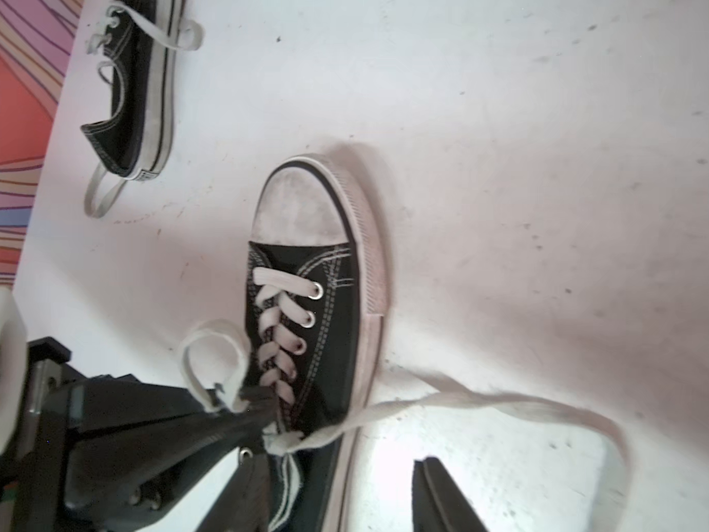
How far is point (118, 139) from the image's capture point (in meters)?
0.300

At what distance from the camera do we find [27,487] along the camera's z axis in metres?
0.111

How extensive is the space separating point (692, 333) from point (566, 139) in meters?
0.091

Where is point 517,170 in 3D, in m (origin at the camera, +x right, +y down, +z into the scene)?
(0.080, -0.044, 0.174)

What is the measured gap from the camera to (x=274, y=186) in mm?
203

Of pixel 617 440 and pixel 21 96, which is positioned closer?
pixel 617 440

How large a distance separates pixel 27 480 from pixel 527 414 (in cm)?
19.8

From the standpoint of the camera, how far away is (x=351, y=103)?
22.8 cm

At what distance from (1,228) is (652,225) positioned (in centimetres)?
74.0

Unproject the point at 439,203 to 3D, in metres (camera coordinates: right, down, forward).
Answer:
(0.046, -0.031, 0.191)

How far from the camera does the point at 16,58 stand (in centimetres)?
47.5

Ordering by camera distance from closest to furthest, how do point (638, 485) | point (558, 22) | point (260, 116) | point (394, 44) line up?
point (638, 485) < point (558, 22) < point (394, 44) < point (260, 116)

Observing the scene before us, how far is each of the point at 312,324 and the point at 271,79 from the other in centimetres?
18.6

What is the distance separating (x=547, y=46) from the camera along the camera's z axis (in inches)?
6.95

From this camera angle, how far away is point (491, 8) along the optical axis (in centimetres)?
19.2

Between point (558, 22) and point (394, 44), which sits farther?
point (394, 44)

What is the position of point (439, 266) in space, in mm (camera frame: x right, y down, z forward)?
(45, 1, 187)

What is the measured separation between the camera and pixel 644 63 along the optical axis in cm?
15.7

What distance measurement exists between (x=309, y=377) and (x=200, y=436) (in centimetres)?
6.3

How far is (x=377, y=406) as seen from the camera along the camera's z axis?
0.188m

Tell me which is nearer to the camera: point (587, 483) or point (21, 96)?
point (587, 483)

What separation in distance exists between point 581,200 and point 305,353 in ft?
0.502

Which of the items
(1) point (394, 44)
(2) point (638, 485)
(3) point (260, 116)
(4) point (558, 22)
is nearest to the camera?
(2) point (638, 485)
